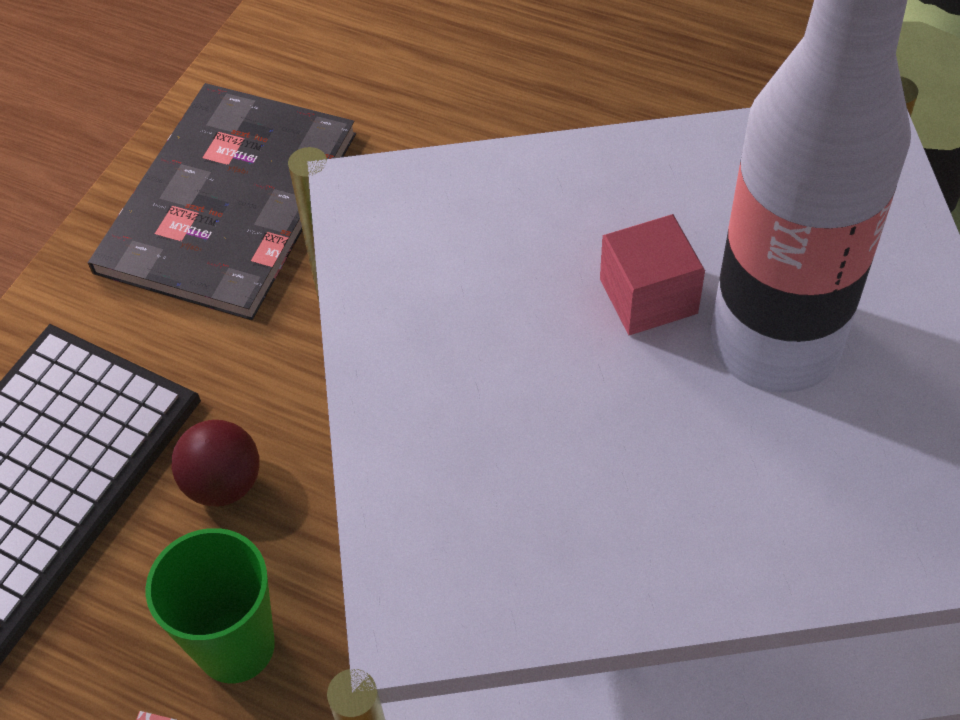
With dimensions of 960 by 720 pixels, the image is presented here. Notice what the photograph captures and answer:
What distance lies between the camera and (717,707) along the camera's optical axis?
680 mm

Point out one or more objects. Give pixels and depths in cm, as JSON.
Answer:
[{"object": "book", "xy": [219, 202], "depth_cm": 105.4}, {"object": "cup", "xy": [214, 600], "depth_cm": 86.3}]

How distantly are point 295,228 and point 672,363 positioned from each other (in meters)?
0.483

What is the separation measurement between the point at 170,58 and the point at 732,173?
1.588 meters

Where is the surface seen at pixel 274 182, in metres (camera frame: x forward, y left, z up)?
(1.063, 0.157, 0.136)

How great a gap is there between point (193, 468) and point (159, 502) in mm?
60

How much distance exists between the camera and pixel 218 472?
0.884m

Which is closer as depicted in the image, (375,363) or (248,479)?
(375,363)

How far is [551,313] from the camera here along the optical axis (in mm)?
647

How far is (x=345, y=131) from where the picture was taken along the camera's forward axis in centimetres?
109.0

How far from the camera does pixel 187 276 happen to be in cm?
101.6

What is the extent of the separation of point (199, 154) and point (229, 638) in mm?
442

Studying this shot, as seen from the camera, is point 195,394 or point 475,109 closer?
point 195,394

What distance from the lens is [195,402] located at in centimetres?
96.4

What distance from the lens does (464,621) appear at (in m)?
0.563

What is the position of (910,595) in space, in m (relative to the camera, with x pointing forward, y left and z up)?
(0.563, -0.174, -0.095)

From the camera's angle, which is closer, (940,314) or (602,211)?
(940,314)

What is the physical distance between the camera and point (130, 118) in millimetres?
2049
